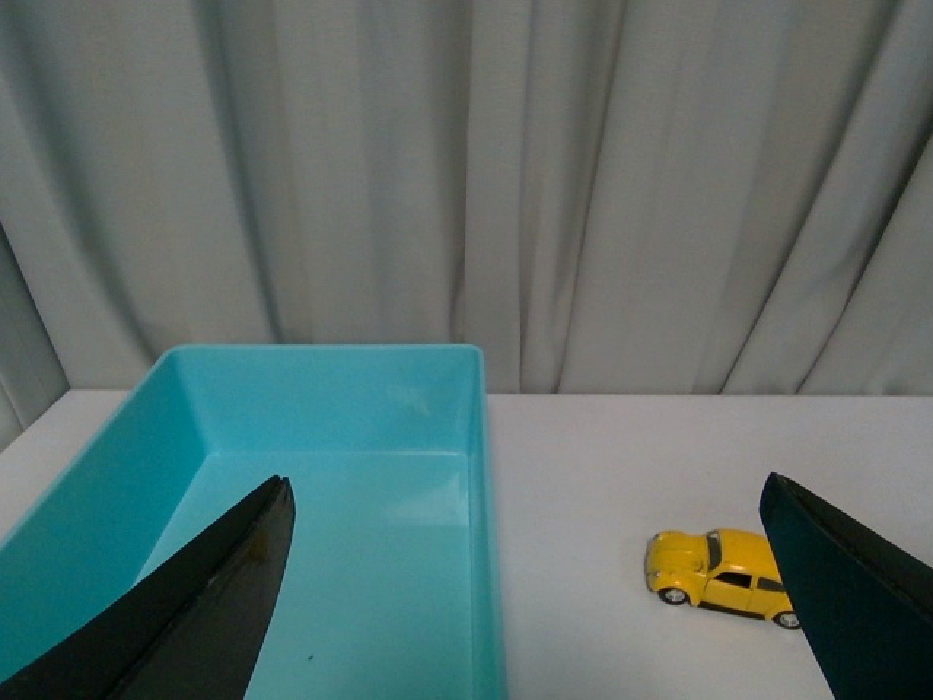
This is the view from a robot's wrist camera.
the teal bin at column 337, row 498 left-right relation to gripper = left
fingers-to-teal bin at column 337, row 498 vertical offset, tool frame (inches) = down by 9.6
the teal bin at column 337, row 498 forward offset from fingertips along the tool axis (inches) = 10.0
